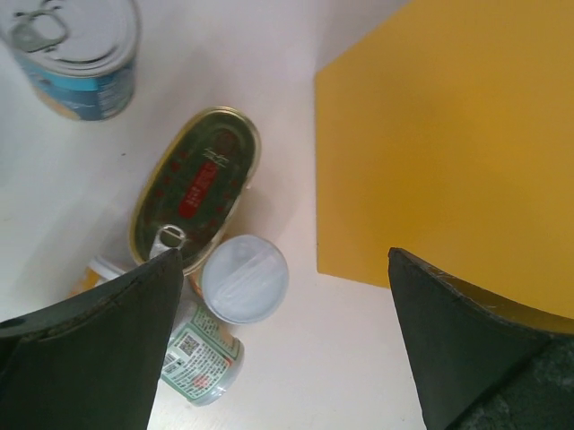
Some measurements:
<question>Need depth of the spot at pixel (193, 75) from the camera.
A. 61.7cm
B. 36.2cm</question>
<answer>B</answer>
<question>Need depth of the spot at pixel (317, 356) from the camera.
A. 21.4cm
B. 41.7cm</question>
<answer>B</answer>
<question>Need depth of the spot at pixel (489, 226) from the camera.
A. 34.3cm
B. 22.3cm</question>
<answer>B</answer>
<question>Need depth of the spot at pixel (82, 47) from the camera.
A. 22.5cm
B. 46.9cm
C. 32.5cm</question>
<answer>A</answer>
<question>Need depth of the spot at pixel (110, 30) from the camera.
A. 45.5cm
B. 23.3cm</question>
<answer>B</answer>
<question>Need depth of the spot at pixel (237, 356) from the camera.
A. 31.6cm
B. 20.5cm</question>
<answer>A</answer>
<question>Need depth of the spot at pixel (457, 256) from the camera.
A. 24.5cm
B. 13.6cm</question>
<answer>A</answer>
